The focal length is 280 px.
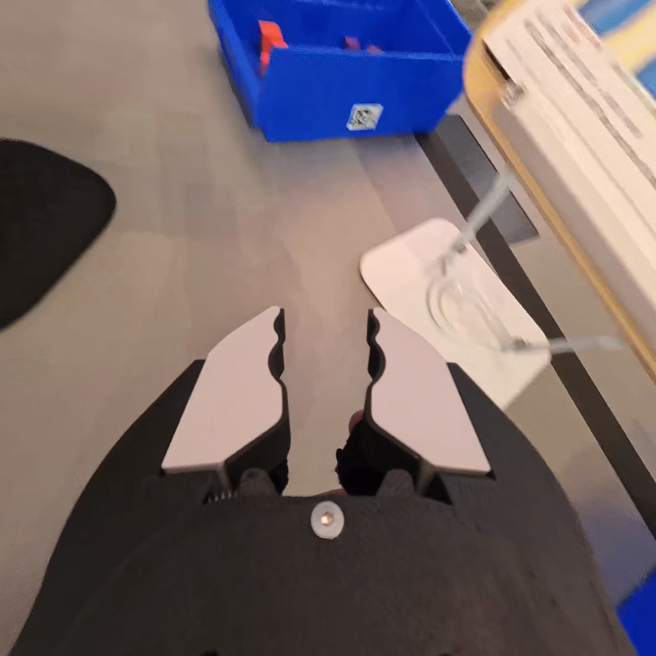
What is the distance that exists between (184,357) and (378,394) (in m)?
0.214

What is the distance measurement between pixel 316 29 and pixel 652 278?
1.730 feet

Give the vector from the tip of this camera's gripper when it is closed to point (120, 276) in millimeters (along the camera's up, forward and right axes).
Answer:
(39, 107, -188)

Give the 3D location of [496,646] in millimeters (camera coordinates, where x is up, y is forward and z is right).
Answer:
(-43, 37, 23)

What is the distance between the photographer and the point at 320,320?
283mm

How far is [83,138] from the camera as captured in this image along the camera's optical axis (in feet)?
0.939

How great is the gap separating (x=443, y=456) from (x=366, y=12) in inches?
24.03

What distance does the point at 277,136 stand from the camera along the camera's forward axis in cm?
33.8

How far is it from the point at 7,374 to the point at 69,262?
0.100 m

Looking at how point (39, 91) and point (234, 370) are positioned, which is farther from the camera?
point (39, 91)

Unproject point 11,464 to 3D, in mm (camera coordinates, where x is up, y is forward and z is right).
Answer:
(-95, 192, -220)

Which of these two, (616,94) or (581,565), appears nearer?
(581,565)

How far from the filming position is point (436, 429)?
0.070 m

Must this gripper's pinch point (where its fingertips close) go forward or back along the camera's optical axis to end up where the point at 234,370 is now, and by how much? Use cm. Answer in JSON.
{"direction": "back", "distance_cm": 5.6}

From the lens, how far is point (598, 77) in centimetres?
16.4

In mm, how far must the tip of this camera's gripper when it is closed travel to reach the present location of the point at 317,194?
247

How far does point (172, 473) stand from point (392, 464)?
0.051m

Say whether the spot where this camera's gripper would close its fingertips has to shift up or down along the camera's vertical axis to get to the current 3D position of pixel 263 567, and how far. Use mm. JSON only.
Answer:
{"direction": "down", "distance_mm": 46}

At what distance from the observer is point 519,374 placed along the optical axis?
317 mm

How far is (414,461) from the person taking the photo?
6.4cm

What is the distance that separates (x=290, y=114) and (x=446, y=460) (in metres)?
0.379

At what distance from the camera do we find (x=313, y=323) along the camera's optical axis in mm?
281

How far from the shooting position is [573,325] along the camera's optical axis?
369mm

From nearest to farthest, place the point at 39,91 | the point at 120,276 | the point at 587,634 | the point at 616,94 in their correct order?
the point at 587,634, the point at 616,94, the point at 120,276, the point at 39,91

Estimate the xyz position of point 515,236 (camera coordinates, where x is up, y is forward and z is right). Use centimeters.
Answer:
(13.2, 40.0, 27.2)

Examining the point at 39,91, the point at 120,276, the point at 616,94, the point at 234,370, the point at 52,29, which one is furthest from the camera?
the point at 52,29

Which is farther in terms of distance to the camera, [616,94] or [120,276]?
[120,276]
